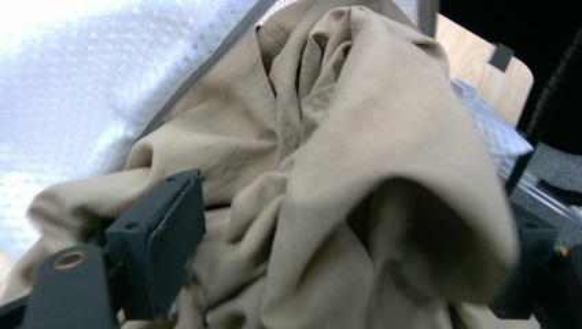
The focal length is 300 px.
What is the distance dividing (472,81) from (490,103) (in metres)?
0.030

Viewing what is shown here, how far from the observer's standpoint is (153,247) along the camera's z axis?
67 millimetres

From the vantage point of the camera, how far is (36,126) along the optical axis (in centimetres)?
21.0

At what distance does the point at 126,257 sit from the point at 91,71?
23.3 cm

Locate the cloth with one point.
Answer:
(356, 178)

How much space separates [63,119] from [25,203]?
0.065 meters

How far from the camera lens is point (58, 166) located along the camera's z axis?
0.656 ft

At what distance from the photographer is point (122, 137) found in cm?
21.6

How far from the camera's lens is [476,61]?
326 millimetres

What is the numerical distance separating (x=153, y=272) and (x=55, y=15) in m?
0.302

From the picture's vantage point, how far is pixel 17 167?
0.194m

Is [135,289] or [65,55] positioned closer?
[135,289]

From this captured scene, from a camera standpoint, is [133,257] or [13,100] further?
[13,100]

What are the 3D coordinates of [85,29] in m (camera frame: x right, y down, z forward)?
(-0.178, -0.117, 0.256)

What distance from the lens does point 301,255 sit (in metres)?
0.075

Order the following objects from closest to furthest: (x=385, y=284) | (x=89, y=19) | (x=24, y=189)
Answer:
(x=385, y=284)
(x=24, y=189)
(x=89, y=19)

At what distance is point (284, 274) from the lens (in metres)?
0.074

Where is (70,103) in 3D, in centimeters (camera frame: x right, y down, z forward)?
(-16.6, -4.6, 22.3)
